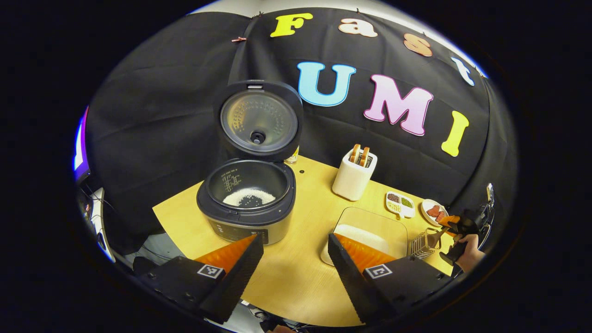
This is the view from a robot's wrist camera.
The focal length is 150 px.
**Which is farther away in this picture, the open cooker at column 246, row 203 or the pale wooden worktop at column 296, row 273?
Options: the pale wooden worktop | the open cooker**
the open cooker

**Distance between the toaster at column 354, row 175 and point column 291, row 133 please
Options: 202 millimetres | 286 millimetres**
286 millimetres

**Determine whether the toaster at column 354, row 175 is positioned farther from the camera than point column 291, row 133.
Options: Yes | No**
Yes

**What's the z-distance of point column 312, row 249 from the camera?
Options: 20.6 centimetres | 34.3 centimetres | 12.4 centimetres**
34.3 centimetres

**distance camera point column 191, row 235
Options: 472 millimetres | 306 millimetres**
306 millimetres

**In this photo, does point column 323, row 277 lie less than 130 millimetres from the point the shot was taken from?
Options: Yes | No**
No

